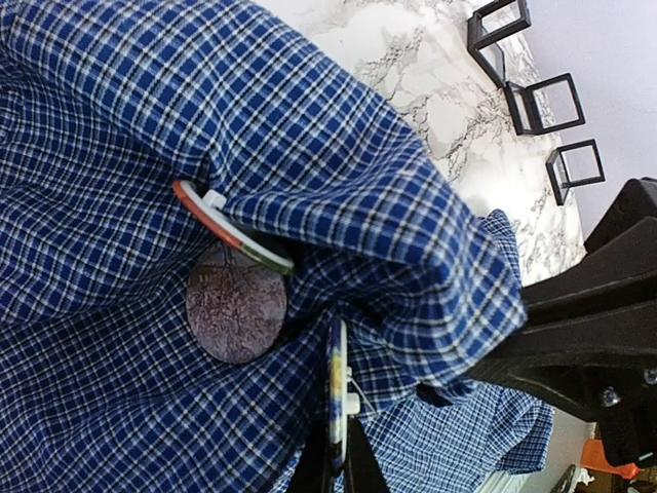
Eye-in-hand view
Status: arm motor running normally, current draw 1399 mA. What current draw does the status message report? The reported current draw is 1399 mA.
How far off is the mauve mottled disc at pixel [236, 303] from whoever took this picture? approx. 11.3 centimetres
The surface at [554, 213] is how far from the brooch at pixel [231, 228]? approx. 49.5 centimetres
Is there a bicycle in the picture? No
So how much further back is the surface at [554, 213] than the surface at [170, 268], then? approx. 31.6 centimetres
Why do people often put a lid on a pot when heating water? A lid keeps heat in, so the water boils sooner.
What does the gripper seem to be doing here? Handling cloth with round discs on it
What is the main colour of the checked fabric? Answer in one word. Blue
